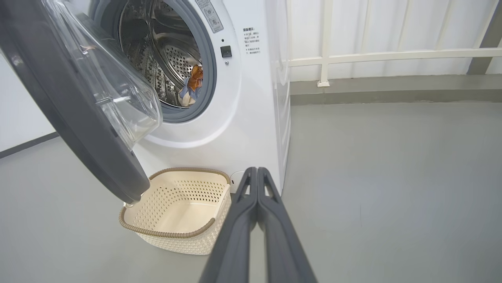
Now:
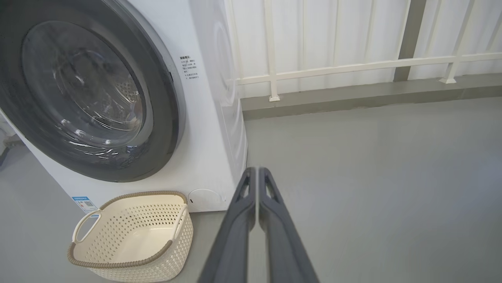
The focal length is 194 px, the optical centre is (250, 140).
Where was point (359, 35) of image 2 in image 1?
[434, 15]
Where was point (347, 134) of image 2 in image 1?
[406, 130]
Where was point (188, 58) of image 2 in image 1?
[252, 30]
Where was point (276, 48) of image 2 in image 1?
[332, 27]
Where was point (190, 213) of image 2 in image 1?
[231, 193]
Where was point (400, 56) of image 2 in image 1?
[482, 45]
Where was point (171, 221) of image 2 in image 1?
[212, 199]
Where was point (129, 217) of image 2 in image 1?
[173, 189]
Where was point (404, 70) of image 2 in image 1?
[483, 62]
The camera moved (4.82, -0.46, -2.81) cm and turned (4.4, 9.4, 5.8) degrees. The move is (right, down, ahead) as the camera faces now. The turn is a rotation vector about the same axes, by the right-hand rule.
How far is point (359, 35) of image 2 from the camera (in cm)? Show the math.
Match in image 1: (434, 15)
Lens distortion: too large to triangulate
Estimated depth ≈ 110.8 cm
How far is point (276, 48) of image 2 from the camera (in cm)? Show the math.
Match in image 1: (332, 27)
Lens distortion: small
With the camera's turn undone = (332, 27) rotated by (-4.4, -9.4, -5.8) degrees = (284, 45)
Disparity in x = 284 − 276 = 8 px, too small to triangulate
Estimated depth ≈ 113.8 cm
